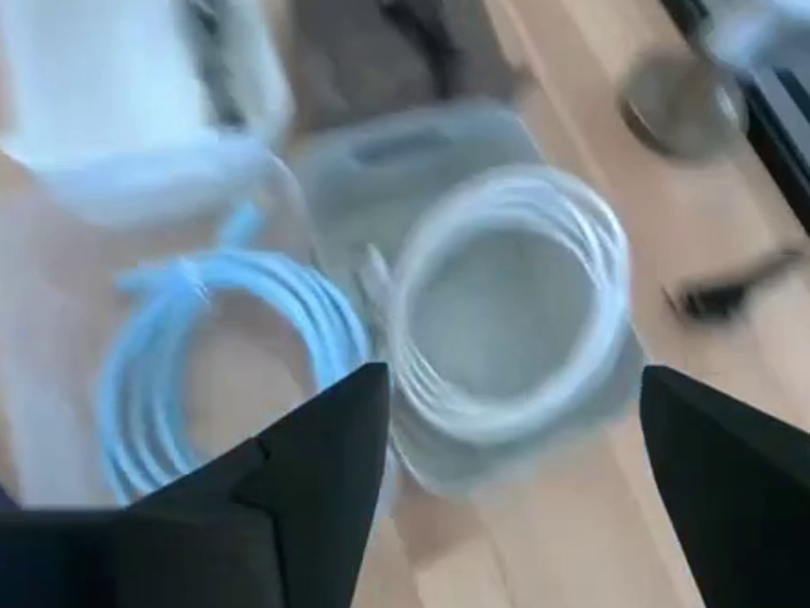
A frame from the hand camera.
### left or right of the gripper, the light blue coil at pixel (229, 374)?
Left

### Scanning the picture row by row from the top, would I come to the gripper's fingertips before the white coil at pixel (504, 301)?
No

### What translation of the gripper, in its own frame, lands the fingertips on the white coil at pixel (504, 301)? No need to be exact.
Right 0.02 m, down 0.09 m, forward 0.27 m

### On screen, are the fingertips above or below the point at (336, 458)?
Above

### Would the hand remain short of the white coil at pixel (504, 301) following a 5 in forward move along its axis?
Yes

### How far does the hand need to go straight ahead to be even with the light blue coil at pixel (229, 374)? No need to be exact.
0.20 m

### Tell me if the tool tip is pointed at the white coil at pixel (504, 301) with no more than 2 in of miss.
No

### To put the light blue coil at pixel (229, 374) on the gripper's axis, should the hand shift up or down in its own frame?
Down

